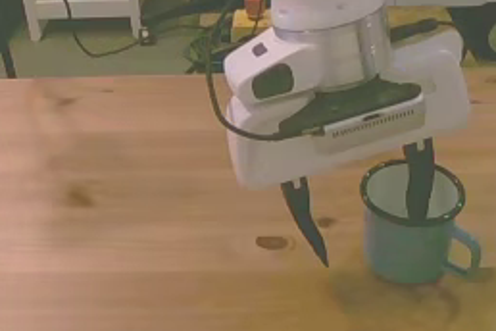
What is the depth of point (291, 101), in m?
0.574
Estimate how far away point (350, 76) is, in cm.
55.8
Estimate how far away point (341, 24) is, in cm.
54.6
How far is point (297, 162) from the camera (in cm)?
60.8
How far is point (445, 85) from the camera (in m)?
0.605
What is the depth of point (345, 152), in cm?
61.3
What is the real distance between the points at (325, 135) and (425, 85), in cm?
9.0
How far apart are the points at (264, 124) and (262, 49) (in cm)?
5.9
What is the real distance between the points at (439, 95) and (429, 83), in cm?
1.3
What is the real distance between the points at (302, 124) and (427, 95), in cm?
10.4
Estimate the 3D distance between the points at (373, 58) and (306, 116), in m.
0.072
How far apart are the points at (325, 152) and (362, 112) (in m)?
0.044
